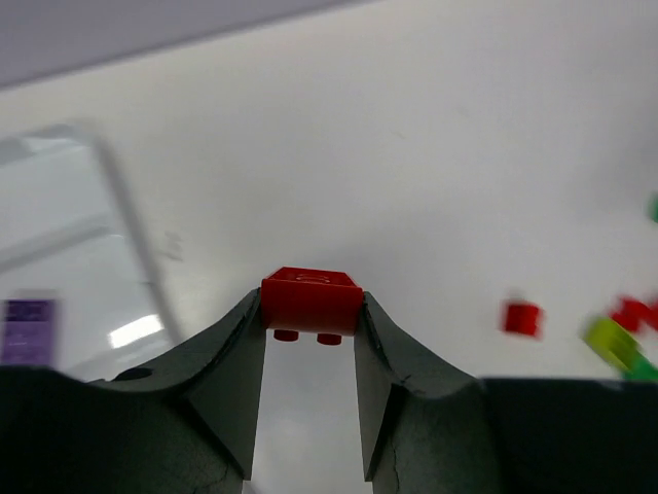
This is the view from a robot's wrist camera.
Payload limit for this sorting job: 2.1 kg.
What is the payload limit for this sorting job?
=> The payload limit is 2.1 kg.
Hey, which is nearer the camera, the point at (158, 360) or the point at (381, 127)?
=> the point at (158, 360)
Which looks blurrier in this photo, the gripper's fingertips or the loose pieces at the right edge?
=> The loose pieces at the right
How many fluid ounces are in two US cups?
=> 16 fluid ounces
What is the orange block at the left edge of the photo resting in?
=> The block at the left edge is purple, not orange, and it is in a clear container.
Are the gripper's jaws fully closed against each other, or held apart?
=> Held apart, gripping a red block
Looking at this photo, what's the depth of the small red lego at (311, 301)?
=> ~0.134 m
